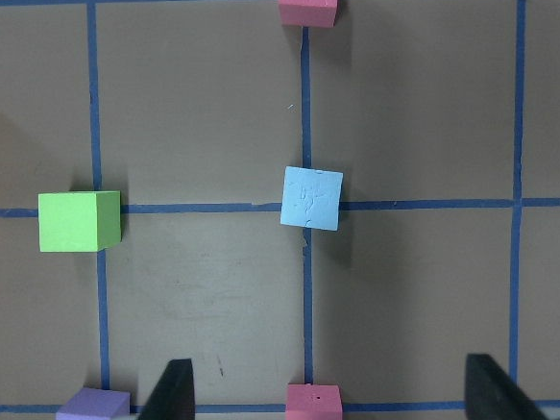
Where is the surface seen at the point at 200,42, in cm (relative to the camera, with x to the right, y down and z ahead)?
(-9.0, -18.9, 50.4)

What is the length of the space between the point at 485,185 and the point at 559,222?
3.79 inches

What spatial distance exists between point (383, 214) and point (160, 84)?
11.61 inches

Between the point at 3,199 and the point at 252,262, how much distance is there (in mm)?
298

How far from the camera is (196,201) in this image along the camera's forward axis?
517mm

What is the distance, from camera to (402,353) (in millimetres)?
519

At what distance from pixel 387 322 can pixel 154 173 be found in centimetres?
32.1

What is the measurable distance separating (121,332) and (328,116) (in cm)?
34.7

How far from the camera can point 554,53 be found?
19.31 inches

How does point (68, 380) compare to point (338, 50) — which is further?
point (68, 380)

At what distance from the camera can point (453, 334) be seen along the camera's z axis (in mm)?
515

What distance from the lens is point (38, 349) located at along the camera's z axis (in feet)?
1.75

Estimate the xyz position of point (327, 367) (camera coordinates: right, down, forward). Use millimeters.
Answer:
(55, 185, 523)

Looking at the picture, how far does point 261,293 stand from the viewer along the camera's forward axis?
0.52 m

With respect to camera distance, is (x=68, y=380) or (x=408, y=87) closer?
(x=408, y=87)

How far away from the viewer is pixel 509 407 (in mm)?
113

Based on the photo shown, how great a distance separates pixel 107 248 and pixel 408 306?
0.36m

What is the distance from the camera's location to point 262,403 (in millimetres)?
529

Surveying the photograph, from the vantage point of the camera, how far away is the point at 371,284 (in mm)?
515

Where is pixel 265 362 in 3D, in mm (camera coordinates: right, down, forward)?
(-17, 180, 526)
